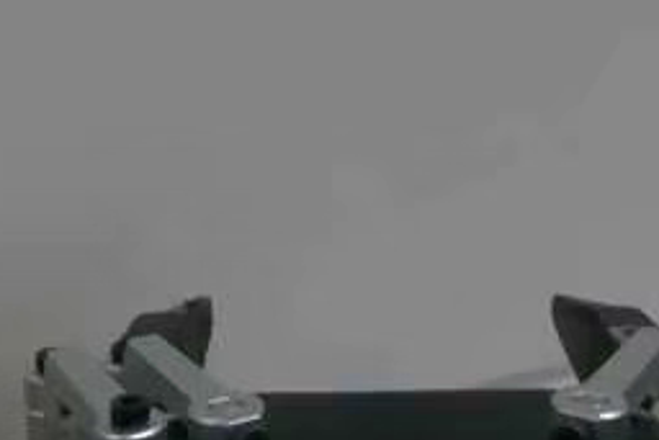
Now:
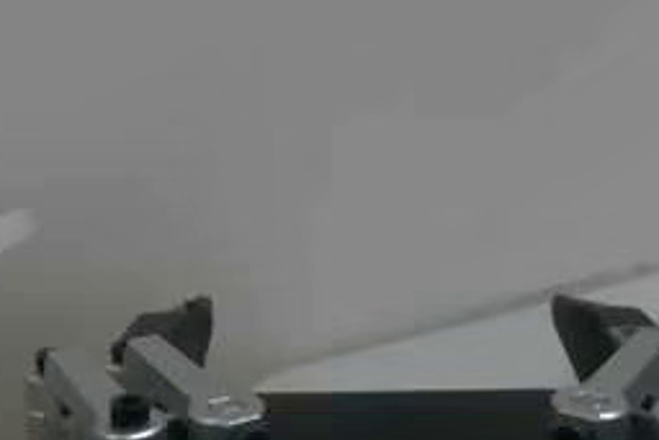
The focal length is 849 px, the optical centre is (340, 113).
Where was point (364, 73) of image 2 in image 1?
[318, 146]
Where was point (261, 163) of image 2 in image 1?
[209, 236]
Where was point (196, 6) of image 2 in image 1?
[148, 72]
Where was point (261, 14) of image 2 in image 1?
[214, 82]
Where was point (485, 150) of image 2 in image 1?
[442, 230]
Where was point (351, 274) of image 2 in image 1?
[300, 356]
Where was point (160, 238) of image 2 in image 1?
[101, 312]
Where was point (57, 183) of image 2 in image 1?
out of view
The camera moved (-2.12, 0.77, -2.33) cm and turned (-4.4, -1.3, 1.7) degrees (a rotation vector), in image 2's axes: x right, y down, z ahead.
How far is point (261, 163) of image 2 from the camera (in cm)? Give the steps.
In image 1: (209, 236)
Lens distortion: small
Without the rotation = (209, 236) rotated by (4.4, 1.3, -1.7) degrees = (232, 173)
Shift in x = 232 - 261 = -29 px
Pixels from centre = 232 - 340 = -108 px
Depth = (focal length * move right - pixels from centre * move ahead) / shift = (849 * (-2.12) - (-108) * (-2.33)) / (-29) = (-1799.88 - 251.64) / (-29) = -2051.52 / (-29) = 70.7 cm
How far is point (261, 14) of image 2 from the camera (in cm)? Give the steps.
In image 1: (214, 82)
Lens distortion: small
Without the rotation = (214, 82) rotated by (4.4, 1.3, -1.7) degrees = (231, 20)
Shift in x = 231 - 261 = -30 px
Pixels from centre = 231 - 340 = -109 px
Depth = (focal length * move right - pixels from centre * move ahead) / shift = (849 * (-2.12) - (-109) * (-2.33)) / (-30) = (-1799.88 - 253.97) / (-30) = -2053.85 / (-30) = 68.5 cm
